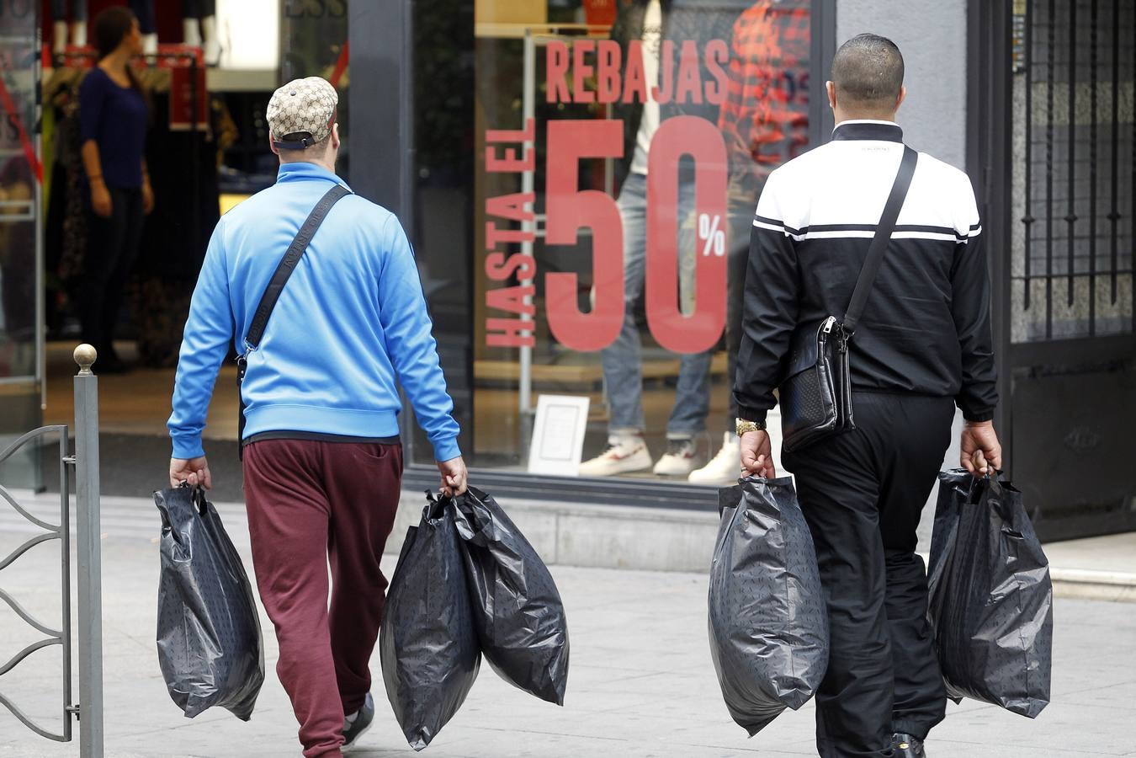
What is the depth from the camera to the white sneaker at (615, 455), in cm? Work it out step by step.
Opposite edges: (578, 467), (651, 457)
True size parallel to the image plane ≈ 33.7 cm
Apparent size = sqrt((651 - 578)^2 + (467 - 457)^2) = 74 px
Focal length ≈ 3720 px
Depth = focal length * true size / apparent size = 3720 * 33.7 / 74 = 1694.1 cm
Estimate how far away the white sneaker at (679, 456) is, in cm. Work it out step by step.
Opposite edges: (654, 463), (699, 463)
True size parallel to the image plane ≈ 20.0 cm
Apparent size = 699 - 654 = 45 px
Depth = focal length * true size / apparent size = 3720 * 20.0 / 45 = 1653.3 cm
